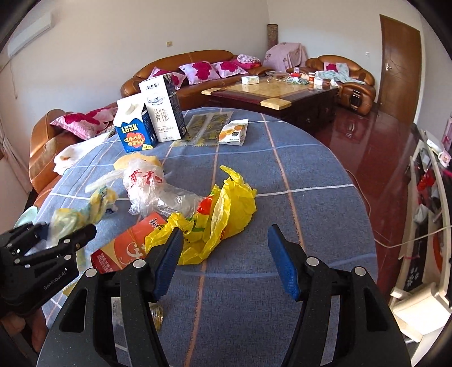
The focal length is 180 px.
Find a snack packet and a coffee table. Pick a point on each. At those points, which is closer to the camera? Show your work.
Snack packet: at (233, 131), depth ~ 27.9 cm
Coffee table: at (271, 93), depth ~ 109.8 cm
Comparison: 27.9 < 109.8
Closer to the camera: snack packet
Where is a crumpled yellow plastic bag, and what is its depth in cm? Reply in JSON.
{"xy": [223, 209], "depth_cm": 14.0}
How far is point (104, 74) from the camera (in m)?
1.663
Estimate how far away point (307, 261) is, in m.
0.072
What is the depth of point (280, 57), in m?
2.621
